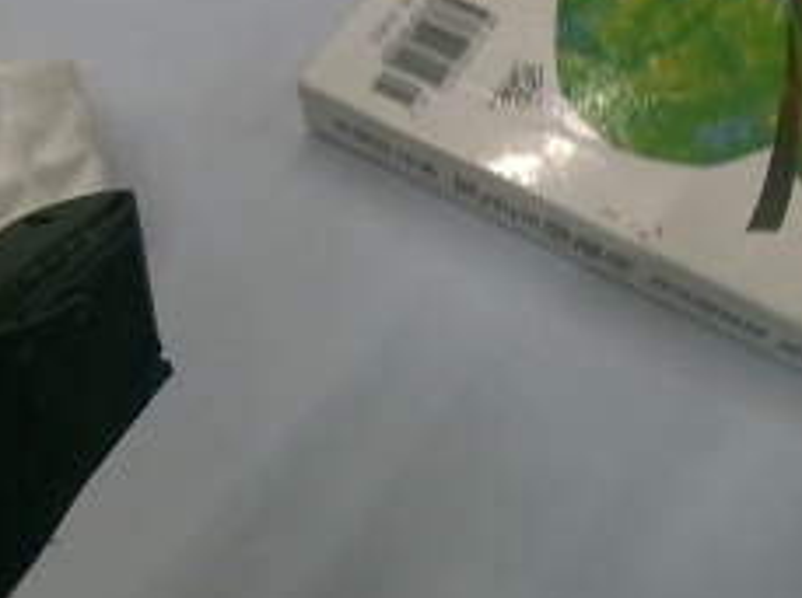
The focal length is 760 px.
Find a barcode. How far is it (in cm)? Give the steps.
Pixel: (425, 57)
Edges: (407, 32), (455, 68)
Size in pixels = sqrt((455 - 407)**2 + (68 - 32)**2) = 60 px
Actual size ~ 1.3 cm
Distance = focal length * actual size / size in pixels = 760 * 1.3 / 60 = 16.5 cm
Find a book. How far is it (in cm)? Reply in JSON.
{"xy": [674, 50], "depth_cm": 15.9}
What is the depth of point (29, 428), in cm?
6.3
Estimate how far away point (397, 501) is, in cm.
12.9
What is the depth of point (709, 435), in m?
0.137
